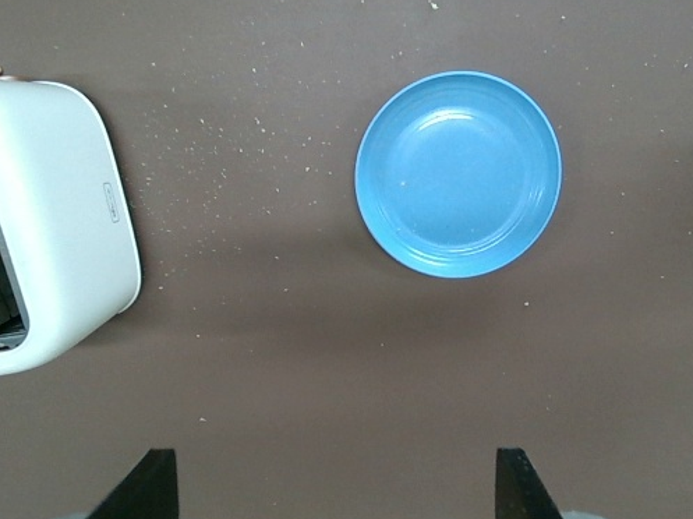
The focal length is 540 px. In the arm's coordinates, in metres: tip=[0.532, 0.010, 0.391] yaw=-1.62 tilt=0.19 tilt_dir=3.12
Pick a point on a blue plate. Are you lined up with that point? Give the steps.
Blue plate: pixel (459, 172)
Going straight down, the gripper lands at: (360, 214)
Error right in the image ≈ 0.098 m
Error up in the image ≈ 0.037 m
Image right, in the arm's axes = (cos(yaw), sin(yaw)) = (cos(-1.62), sin(-1.62)) = (-0.049, -0.999)
Image up, in the arm's axes = (-sin(yaw), cos(yaw)) = (0.999, -0.049)
Move = error right · image right + error up · image up = 0.098 · (-0.049, -0.999) + 0.037 · (0.999, -0.049) = (0.032, -0.100) m
New position = tip + move = (0.532, 0.010) + (0.032, -0.100) = (0.564, -0.090) m
Distance to move = √(0.032² + (-0.100)²) = 0.105 m
Lined up (within 0.02 m)? 0.105 ≥ 0.02, so no
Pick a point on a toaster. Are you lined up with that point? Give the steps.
Toaster: pixel (23, 190)
Going straight down, the gripper lands at: (360, 214)
Error right in the image ≈ -0.237 m
Error up in the image ≈ 0.048 m
Image right, in the arm's axes = (cos(yaw), sin(yaw)) = (cos(-1.62), sin(-1.62)) = (-0.049, -0.999)
Image up, in the arm's axes = (-sin(yaw), cos(yaw)) = (0.999, -0.049)
Move = error right · image right + error up · image up = -0.237 · (-0.049, -0.999) + 0.048 · (0.999, -0.049) = (0.060, 0.234) m
New position = tip + move = (0.532, 0.010) + (0.060, 0.234) = (0.592, 0.244) m
Distance to move = √(0.060² + 0.234²) = 0.242 m
Lined up (within 0.02 m)? 0.242 ≥ 0.02, so no
